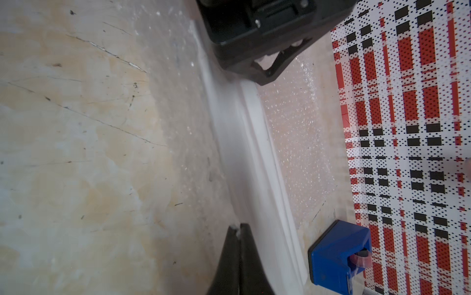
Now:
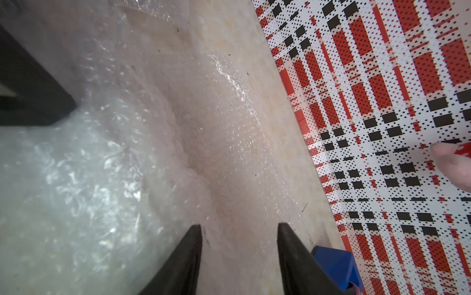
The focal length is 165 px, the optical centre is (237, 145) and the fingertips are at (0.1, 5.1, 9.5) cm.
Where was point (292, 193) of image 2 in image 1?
[332, 170]
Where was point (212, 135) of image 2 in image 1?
[287, 109]
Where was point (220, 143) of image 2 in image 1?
[291, 117]
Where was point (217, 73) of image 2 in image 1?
[294, 60]
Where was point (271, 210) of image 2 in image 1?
[314, 178]
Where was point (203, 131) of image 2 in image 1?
[283, 105]
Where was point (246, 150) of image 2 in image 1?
[306, 127]
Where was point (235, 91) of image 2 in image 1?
[305, 77]
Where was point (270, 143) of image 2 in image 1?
[320, 128]
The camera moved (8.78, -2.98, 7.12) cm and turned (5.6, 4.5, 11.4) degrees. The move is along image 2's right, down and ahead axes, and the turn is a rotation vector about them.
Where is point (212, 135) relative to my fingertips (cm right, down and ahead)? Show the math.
In image 1: (287, 109)
Lens distortion: small
Without the rotation = (287, 109) rotated by (-5.6, -4.5, -11.4) degrees = (266, 118)
Shift in x = 266 − 212 = 54 px
Pixels from centre = 266 − 237 = 29 px
Depth = (focal length × move right − pixels from centre × move ahead) ÷ shift = (165 × 8.78 − 29 × 7.12) ÷ 54 = (1448.7 − 206.48) ÷ 54 = 1242.22 ÷ 54 = 23.0 cm
Right of the camera ≈ -3.5 cm
Down from the camera ≈ -1.2 cm
From the fingertips = (right, down, depth) − fingertips = (-3.5, -1.2, 23.0) − (0.1, 5.1, 9.5) = (-3.6, -6.3, 13.5) cm
Between the fingers? no
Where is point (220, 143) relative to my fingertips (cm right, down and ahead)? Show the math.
In image 1: (291, 117)
Lens distortion: small
Without the rotation = (291, 117) rotated by (-5.6, -4.5, -11.4) degrees = (272, 125)
Shift in x = 272 − 220 = 52 px
Pixels from centre = 272 − 237 = 35 px
Depth = (focal length × move right − pixels from centre × move ahead) ÷ shift = (165 × 8.78 − 35 × 7.12) ÷ 52 = (1448.7 − 249.2) ÷ 52 = 1199.5 ÷ 52 = 23.1 cm
Right of the camera = (x − centre x) × depth ÷ focal length = (220 − 237) × 23.1 ÷ 165 = -2.4 cm
Down from the camera = (y − centre y) × depth ÷ focal length = (143 − 145) × 23.1 ÷ 165 = -0.3 cm
From the fingertips = (right, down, depth) − fingertips = (-2.4, -0.3, 23.1) − (0.1, 5.1, 9.5) = (-2.5, -5.4, 13.6) cm
Between the fingers? no
